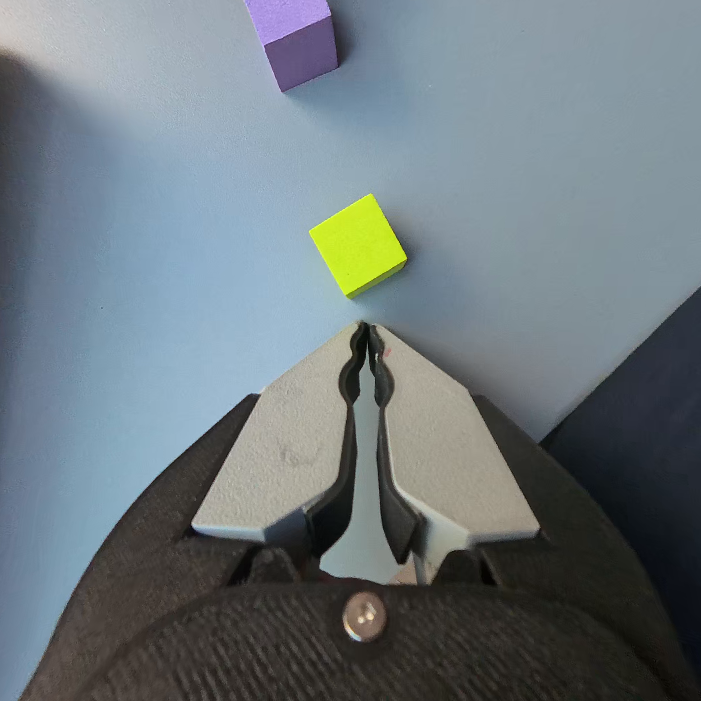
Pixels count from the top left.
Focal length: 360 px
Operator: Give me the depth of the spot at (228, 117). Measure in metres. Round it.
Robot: 0.15 m
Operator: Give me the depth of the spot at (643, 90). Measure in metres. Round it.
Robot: 0.14 m
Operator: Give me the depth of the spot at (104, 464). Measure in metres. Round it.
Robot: 0.16 m
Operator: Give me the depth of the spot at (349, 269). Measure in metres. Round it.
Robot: 0.13 m
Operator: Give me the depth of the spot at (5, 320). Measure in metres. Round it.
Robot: 0.16 m
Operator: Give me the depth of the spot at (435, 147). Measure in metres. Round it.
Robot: 0.15 m
